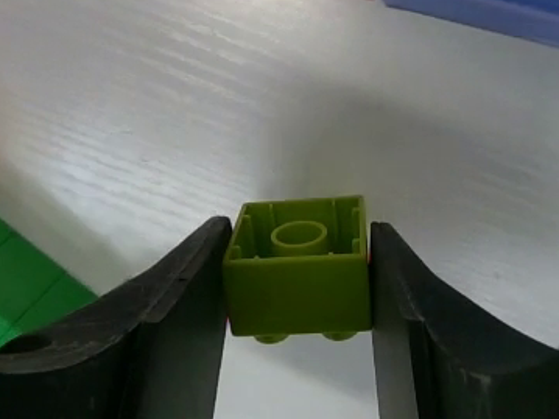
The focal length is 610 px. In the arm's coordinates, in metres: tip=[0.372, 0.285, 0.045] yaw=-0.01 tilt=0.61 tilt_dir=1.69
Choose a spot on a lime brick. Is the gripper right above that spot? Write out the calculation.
Lime brick: at (296, 270)
Going straight down, the gripper lands at: (299, 234)
Offset right in the image ≈ 0.002 m
Offset up in the image ≈ 0.000 m
Image right, in the arm's axes = (cos(yaw), sin(yaw)) = (cos(-0.01), sin(-0.01)) = (1.000, -0.010)
Image up, in the arm's axes = (-sin(yaw), cos(yaw)) = (0.010, 1.000)
Move = offset right · image right + offset up · image up = 0.002 · (1.000, -0.010) + 0.000 · (0.010, 1.000) = (0.002, 0.000) m
Target = tip + move = (0.372, 0.285) + (0.002, 0.000) = (0.374, 0.285) m
Distance to move = √(0.002² + 0.000²) = 0.002 m
Lined up (within 0.02 m)? 0.002 < 0.02, so yes
